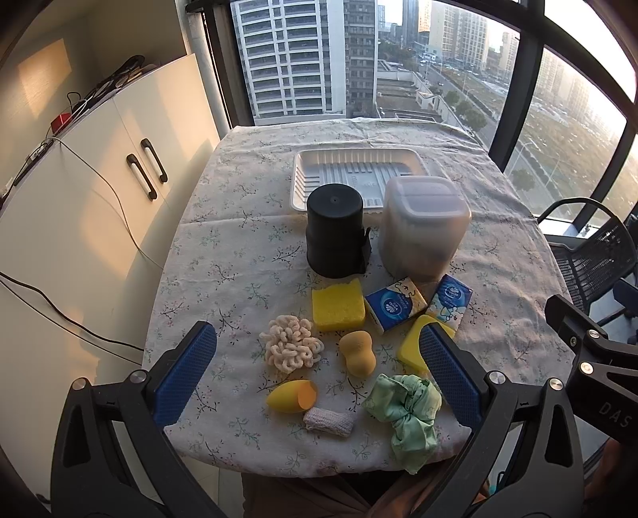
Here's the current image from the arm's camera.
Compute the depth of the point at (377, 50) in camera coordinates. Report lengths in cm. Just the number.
67.3

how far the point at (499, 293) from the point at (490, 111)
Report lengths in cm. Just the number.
91.9

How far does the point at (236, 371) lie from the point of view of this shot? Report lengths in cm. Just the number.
28.8

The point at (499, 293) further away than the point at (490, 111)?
No

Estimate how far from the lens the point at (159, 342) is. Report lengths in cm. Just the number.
31.0

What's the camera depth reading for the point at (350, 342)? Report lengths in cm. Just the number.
27.4

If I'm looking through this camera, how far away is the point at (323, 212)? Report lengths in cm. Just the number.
28.3

